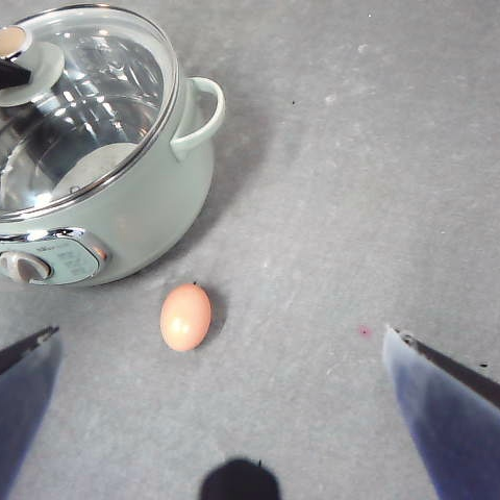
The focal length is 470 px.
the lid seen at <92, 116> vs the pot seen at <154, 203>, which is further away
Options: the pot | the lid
the lid
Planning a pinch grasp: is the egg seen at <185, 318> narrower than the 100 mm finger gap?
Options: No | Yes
Yes
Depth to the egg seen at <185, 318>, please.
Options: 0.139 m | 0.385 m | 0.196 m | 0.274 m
0.385 m
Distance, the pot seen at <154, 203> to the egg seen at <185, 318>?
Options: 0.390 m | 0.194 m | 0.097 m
0.097 m
